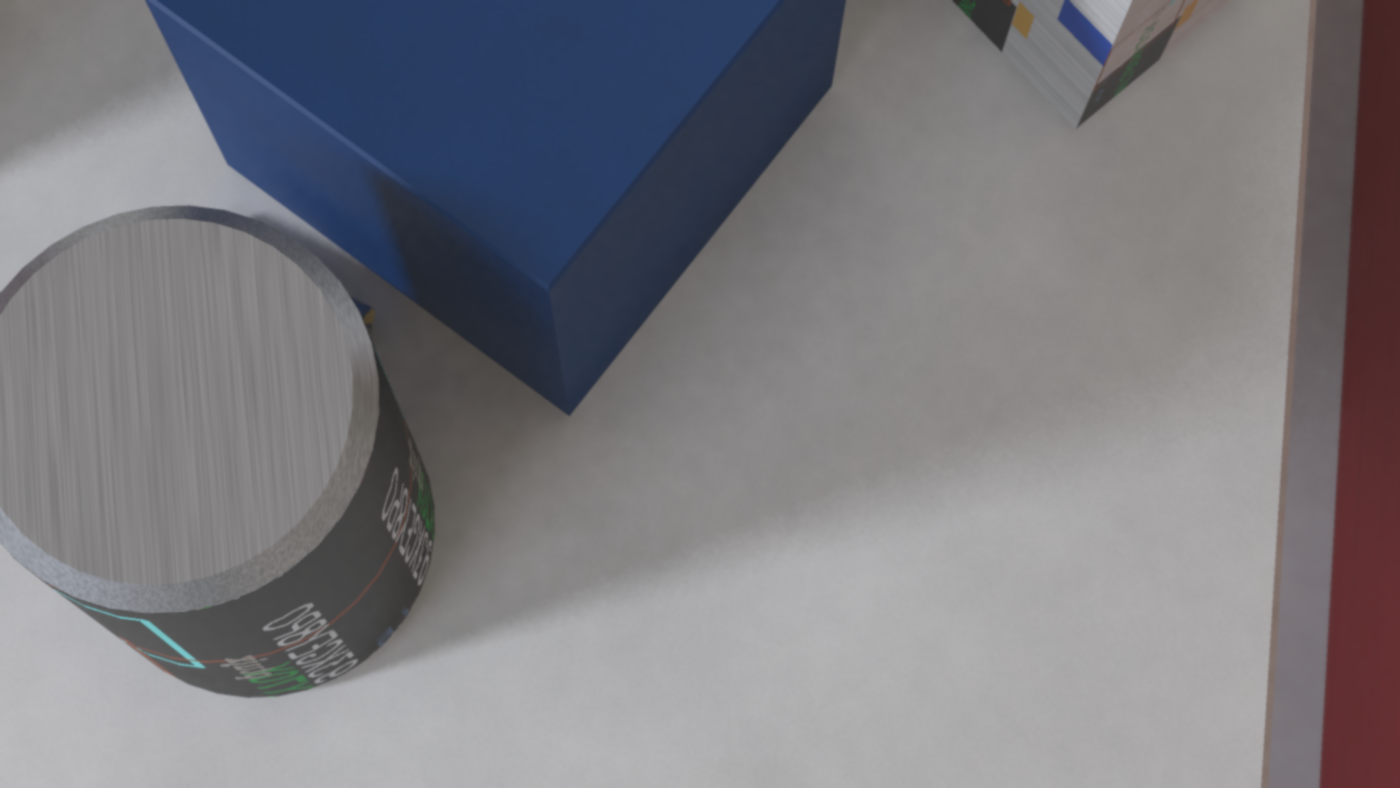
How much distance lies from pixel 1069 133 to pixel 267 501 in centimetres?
22.5

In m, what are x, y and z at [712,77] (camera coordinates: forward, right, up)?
(0.448, 0.002, 0.060)

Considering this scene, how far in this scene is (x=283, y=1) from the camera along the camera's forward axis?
452mm

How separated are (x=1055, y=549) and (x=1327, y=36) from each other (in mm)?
814

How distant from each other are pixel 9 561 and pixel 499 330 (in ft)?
0.395

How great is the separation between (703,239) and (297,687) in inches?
5.21

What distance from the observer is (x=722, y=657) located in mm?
510

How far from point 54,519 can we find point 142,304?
0.041m

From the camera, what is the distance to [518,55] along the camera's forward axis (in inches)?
17.68

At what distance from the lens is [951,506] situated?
0.520 meters

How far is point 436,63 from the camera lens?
44.9cm

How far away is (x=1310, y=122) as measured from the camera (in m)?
1.244

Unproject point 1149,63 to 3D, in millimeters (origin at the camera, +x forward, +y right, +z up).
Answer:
(543, 103, 76)

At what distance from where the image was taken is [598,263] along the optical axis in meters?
0.457

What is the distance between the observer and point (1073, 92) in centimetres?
53.0

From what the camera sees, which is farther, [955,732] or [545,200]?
[955,732]

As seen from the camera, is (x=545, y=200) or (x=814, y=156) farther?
(x=814, y=156)

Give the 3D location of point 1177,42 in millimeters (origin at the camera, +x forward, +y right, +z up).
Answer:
(546, 110, 81)

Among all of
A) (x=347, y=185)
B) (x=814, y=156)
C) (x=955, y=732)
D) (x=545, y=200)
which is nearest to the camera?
(x=545, y=200)

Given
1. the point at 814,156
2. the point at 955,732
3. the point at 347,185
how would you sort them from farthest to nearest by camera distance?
1. the point at 814,156
2. the point at 955,732
3. the point at 347,185

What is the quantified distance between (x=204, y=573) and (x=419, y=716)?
113 millimetres

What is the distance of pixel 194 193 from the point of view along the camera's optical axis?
1.762 ft
